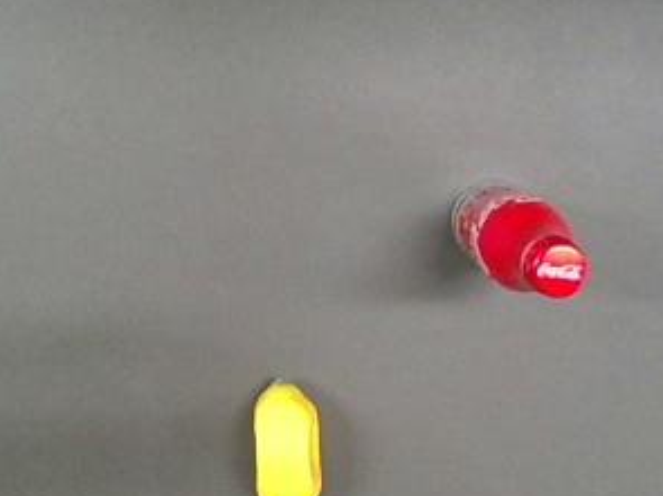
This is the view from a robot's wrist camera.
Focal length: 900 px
> Need depth of point [367, 158] from the camera. Use centimeters.
58.9 centimeters
> I want to know how far point [309, 142] is from the camera. Use centimeters.
58.7 centimeters
> How far from the camera would you say point [324, 348] is? Use centimeters.
60.8 centimeters
> If I drew a straight line from point [309, 142] to point [614, 369], how long would it be? Use centimeters.
26.3 centimeters
> How far is point [306, 348] from me, looking through this camera? Use centimeters.
60.8 centimeters
> Tell me the distance from the camera to point [91, 297]. Use centimeters.
60.2 centimeters
